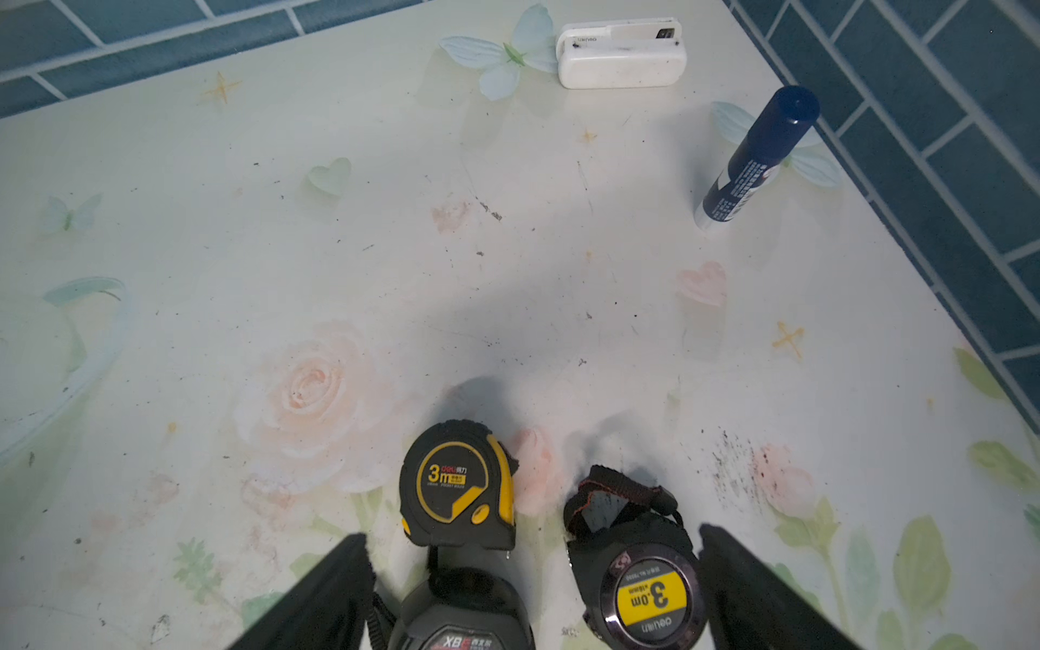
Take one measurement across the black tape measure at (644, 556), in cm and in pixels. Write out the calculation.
Real size ~ 6.0 cm
Opposite edges: (572, 570), (692, 547)
Size in pixels = sqrt((692 - 572)**2 + (570 - 547)**2) = 122 px
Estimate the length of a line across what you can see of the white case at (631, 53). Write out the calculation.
Real size ~ 10.5 cm
Opposite edges: (557, 57), (685, 51)
Size in pixels = sqrt((685 - 557)**2 + (57 - 51)**2) = 128 px
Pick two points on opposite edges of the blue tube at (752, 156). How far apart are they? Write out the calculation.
Real size ~ 2.5 cm
Opposite edges: (738, 146), (772, 172)
Size in pixels = sqrt((772 - 738)**2 + (172 - 146)**2) = 43 px
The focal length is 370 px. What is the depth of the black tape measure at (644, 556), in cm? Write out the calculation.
Distance = focal length * real size / size in pixels = 370 * 6.0 / 122 = 18.2 cm
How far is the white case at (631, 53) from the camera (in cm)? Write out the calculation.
Distance = focal length * real size / size in pixels = 370 * 10.5 / 128 = 30.4 cm
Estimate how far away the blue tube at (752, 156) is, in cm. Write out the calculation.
Distance = focal length * real size / size in pixels = 370 * 2.5 / 43 = 21.5 cm
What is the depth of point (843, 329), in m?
0.263
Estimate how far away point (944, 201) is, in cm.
29.2
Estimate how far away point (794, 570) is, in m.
0.218
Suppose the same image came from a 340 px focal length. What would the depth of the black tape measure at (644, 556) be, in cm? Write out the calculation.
Distance = focal length * real size / size in pixels = 340 * 6.0 / 122 = 16.7 cm
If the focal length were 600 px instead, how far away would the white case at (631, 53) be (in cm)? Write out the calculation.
Distance = focal length * real size / size in pixels = 600 * 10.5 / 128 = 49.2 cm
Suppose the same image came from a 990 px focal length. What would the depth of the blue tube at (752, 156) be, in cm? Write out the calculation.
Distance = focal length * real size / size in pixels = 990 * 2.5 / 43 = 57.6 cm
